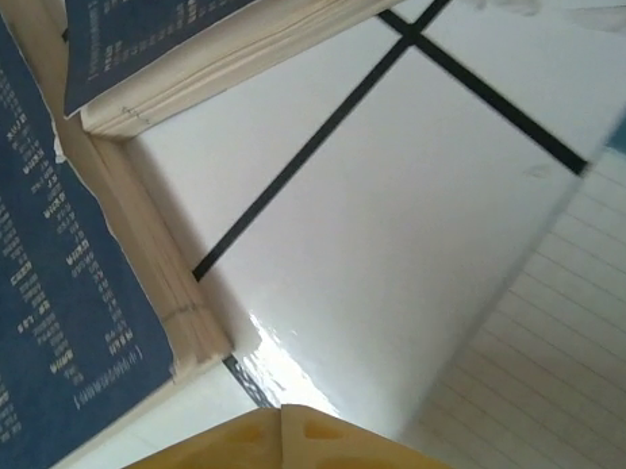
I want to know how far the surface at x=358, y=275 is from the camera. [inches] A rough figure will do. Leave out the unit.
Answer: 6
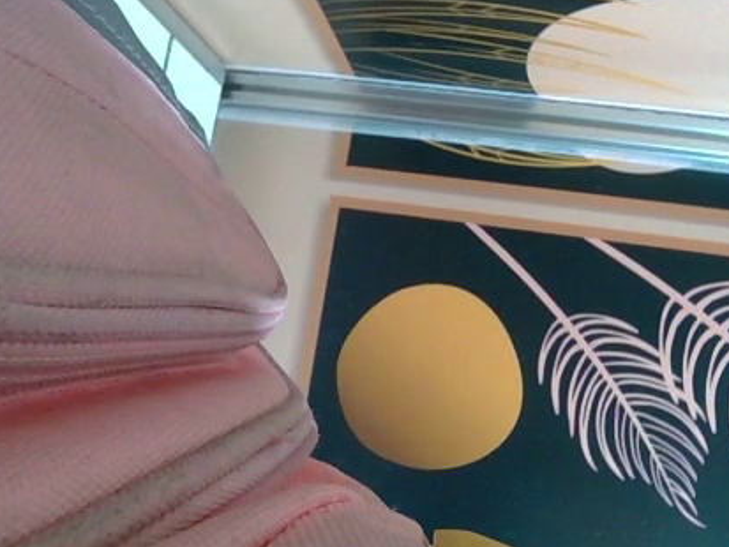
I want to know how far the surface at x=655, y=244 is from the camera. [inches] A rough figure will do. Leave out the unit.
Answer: 25
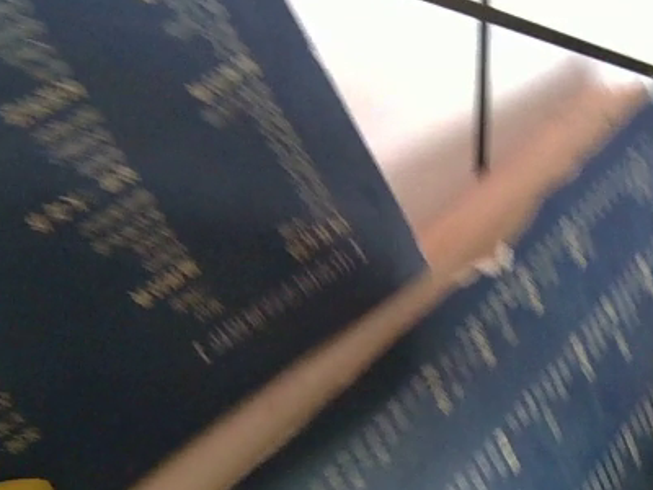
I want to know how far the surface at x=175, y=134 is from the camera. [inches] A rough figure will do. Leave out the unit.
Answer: 4
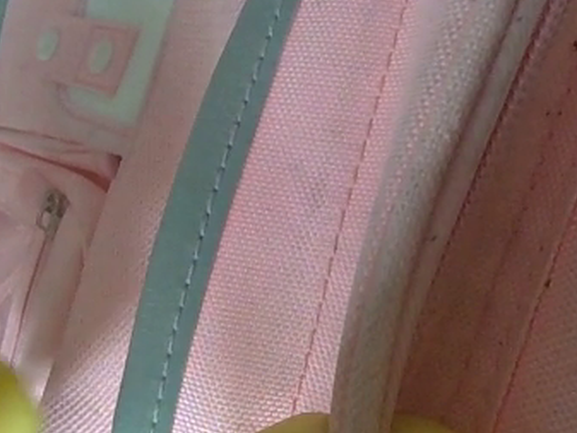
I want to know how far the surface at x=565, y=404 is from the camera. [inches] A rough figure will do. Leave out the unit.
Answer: 3
